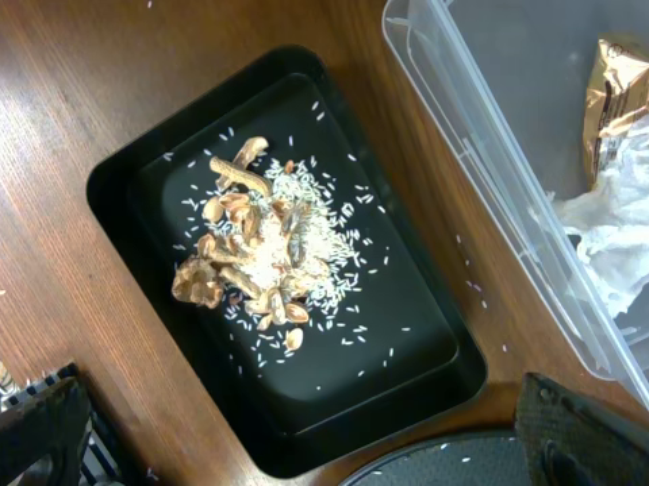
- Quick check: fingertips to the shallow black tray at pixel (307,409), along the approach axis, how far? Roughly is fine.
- 195 millimeters.
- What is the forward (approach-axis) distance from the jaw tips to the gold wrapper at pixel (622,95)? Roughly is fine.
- 213 millimeters.
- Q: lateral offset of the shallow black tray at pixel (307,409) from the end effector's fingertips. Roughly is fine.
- Right by 1 millimeter.
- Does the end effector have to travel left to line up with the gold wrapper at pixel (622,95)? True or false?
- False.
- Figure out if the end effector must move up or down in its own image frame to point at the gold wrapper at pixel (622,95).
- Up.
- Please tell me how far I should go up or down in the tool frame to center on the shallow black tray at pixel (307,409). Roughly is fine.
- Down by 212 millimeters.
